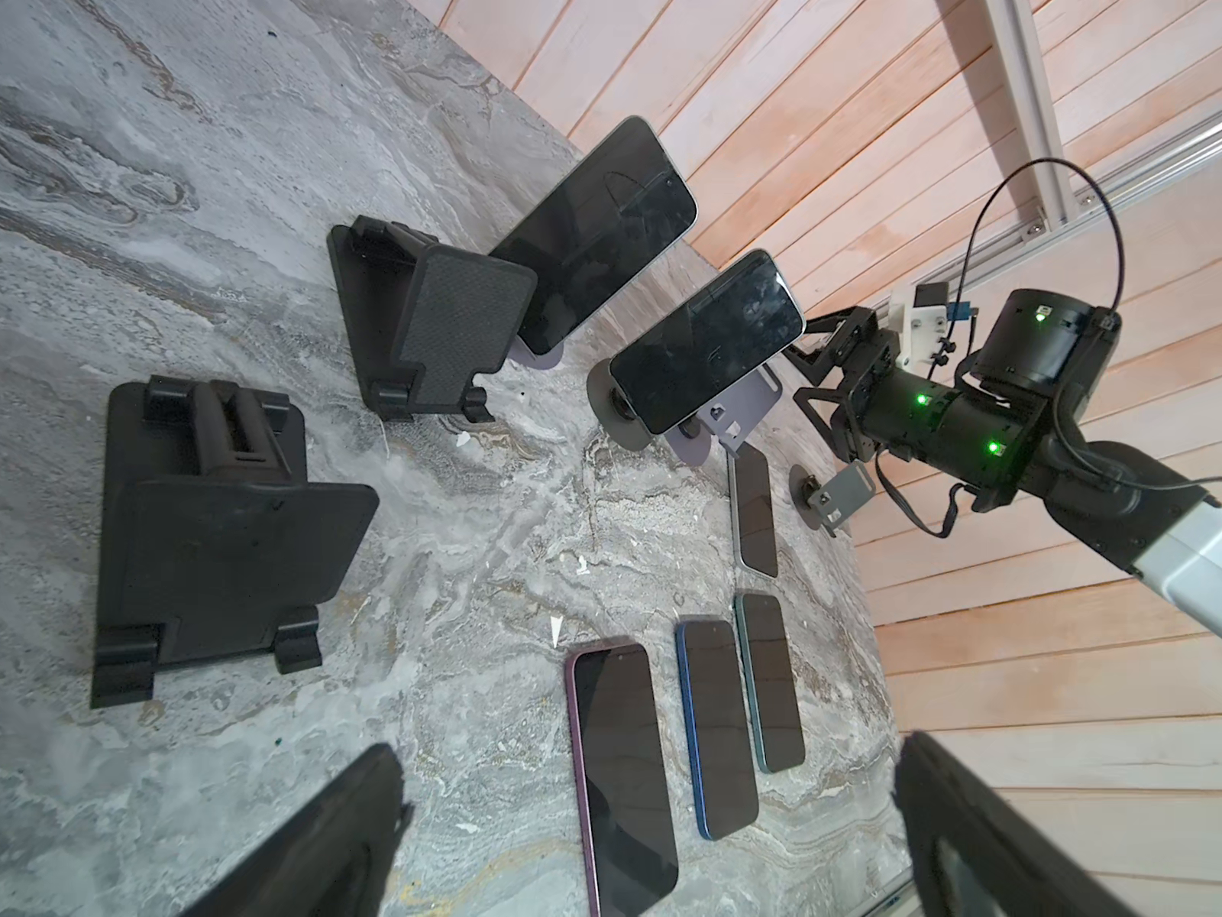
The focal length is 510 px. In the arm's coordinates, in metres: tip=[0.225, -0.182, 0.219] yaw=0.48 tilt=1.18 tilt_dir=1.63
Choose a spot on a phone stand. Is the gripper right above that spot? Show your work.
Phone stand: pixel (231, 542)
Where the gripper would land: (299, 793)
Offset right in the image ≈ -0.061 m
Offset up in the image ≈ 0.065 m
Image right, in the arm's axes = (cos(yaw), sin(yaw)) = (cos(0.48), sin(0.48)) = (0.887, 0.462)
Image up, in the arm's axes = (-sin(yaw), cos(yaw)) = (-0.462, 0.887)
Move = offset right × image right + offset up × image up = -0.061 × (0.887, 0.462) + 0.065 × (-0.462, 0.887) = (-0.084, 0.029) m
Goal = tip + move = (0.225, -0.182) + (-0.084, 0.029) = (0.141, -0.153) m
Distance to move = √((-0.084)² + 0.029²) = 0.089 m
Lined up (within 0.02 m)? 0.089 ≥ 0.02, so no
